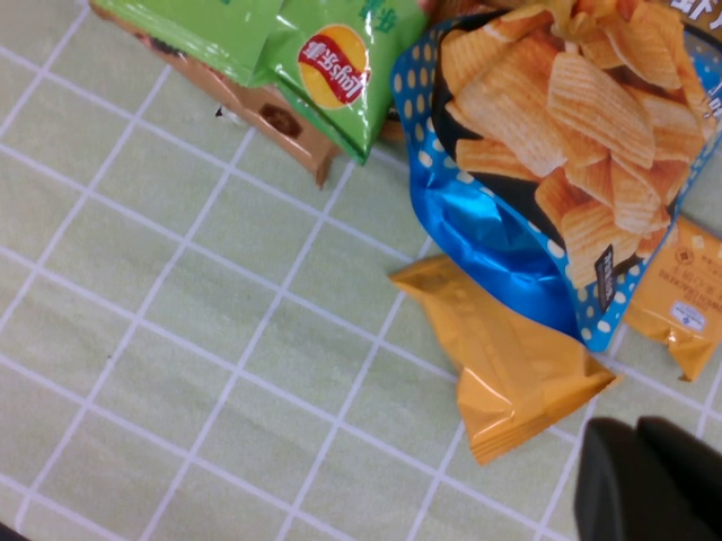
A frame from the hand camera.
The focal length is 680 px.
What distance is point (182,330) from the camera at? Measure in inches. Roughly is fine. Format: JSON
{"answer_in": 12}
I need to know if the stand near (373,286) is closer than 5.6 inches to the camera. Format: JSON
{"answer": null}
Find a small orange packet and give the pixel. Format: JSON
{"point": [508, 372]}
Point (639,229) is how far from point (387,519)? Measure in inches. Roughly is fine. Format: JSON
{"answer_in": 6}
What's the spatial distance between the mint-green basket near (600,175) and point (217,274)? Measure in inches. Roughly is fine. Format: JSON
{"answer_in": null}
